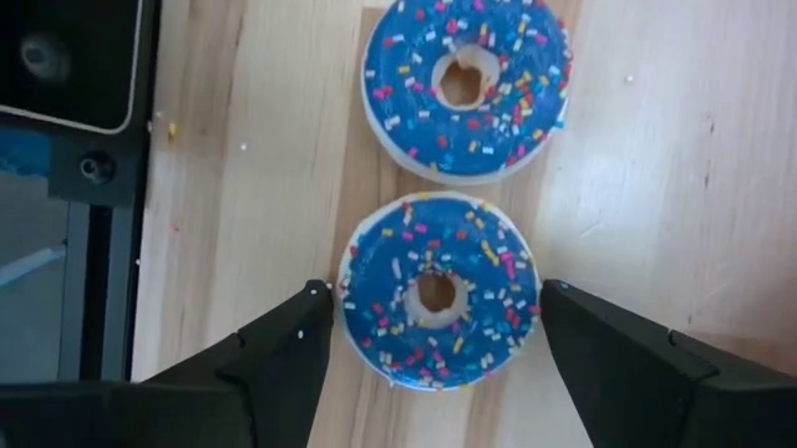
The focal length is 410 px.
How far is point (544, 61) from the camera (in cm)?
8.9
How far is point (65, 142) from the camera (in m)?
0.104
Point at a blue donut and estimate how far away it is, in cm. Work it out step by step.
Location: (438, 234)
Endpoints: (344, 315), (533, 265)
Size in the image = √((533 − 344)² + (315 − 265)²) = 196 px
Physical size ≈ 4.5 cm
Depth = focal length × physical size / size in the image = 410 × 4.5 / 196 = 9.4 cm
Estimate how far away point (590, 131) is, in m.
0.105
